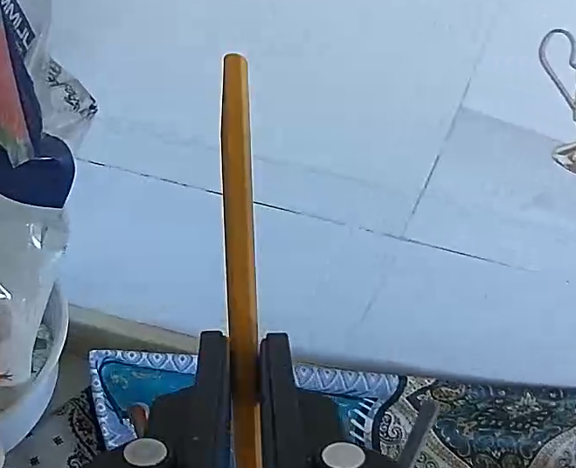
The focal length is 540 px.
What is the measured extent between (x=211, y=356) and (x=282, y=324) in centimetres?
27.6

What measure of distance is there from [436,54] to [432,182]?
0.257 feet

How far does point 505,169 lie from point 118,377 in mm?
287

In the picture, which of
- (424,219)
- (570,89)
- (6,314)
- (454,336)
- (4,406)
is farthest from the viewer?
(454,336)

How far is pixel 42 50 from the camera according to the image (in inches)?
7.59

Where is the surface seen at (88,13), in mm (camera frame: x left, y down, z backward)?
(106, -119, -258)

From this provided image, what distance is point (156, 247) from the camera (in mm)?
345

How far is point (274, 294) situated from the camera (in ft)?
1.197

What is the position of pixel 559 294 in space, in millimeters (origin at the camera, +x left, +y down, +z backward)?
(-201, 45, -359)

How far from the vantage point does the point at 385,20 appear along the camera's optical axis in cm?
26.0

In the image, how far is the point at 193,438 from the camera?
0.082 metres

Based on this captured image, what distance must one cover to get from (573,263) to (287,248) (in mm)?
205

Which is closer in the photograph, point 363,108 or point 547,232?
point 363,108

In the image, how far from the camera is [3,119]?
0.163 metres

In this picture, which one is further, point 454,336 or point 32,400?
point 454,336

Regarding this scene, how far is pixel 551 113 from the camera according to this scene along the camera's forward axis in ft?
0.929

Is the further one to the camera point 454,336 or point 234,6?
point 454,336

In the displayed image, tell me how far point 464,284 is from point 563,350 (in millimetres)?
127

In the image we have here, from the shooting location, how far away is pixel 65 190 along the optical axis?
0.202m

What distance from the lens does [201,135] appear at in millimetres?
300

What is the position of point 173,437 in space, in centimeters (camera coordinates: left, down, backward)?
(1.9, 3.4, -8.4)

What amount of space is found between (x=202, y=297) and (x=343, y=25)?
20.4 centimetres

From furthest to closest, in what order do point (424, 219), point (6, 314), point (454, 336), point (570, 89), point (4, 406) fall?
point (454, 336) > point (424, 219) > point (570, 89) > point (4, 406) > point (6, 314)
